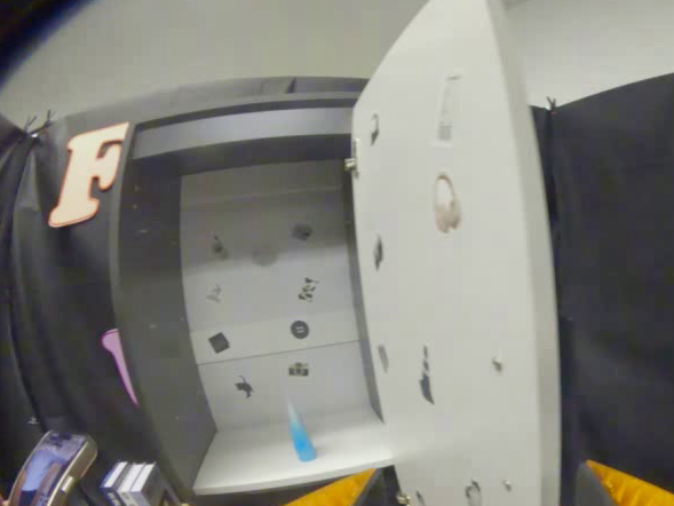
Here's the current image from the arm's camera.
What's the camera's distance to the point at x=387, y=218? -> Maybe 15.2 inches.
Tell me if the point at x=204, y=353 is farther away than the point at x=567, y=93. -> no
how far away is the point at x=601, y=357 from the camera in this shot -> The point at x=601, y=357 sits about 38.8 inches away.
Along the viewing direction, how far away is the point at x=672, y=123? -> Looks like 28.7 inches.
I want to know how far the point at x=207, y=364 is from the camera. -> Around 28.6 inches.
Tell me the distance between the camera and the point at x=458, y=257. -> I'd say 9.1 inches.
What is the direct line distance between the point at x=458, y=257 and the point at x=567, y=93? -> Approximately 64.2 inches.
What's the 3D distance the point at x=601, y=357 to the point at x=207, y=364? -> About 47.4 inches.
